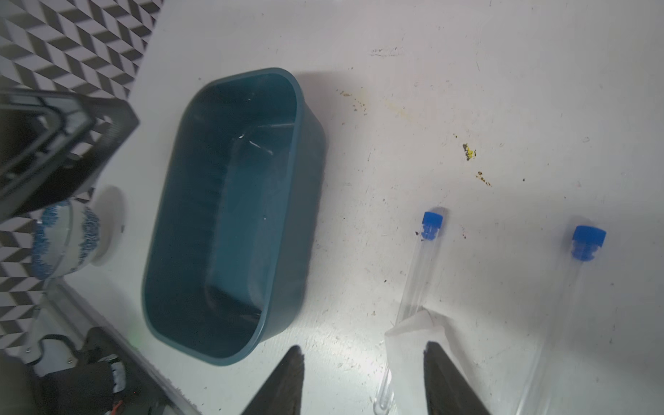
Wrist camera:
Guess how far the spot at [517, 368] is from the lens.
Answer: roughly 15.3 centimetres
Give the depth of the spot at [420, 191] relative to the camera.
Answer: roughly 21.1 centimetres
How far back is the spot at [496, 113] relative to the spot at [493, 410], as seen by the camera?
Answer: roughly 4.4 centimetres
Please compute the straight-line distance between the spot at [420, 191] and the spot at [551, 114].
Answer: roughly 11.0 centimetres
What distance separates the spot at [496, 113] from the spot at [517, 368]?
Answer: roughly 18.2 centimetres
